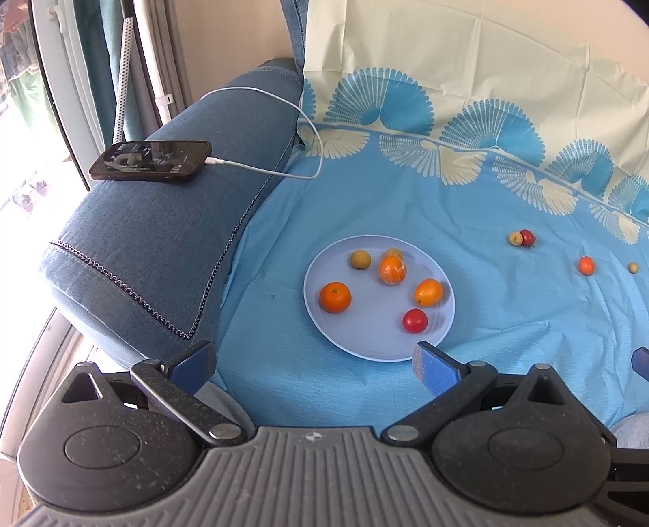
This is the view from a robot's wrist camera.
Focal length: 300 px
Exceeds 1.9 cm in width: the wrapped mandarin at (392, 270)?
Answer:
Yes.
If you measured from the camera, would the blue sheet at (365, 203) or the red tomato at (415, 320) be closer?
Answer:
red tomato
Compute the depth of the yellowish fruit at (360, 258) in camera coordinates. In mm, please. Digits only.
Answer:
402
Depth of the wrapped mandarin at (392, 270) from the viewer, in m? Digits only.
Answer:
0.38
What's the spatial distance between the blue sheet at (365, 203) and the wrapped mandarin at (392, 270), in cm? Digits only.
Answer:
17
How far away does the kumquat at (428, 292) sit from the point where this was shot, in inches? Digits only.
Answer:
14
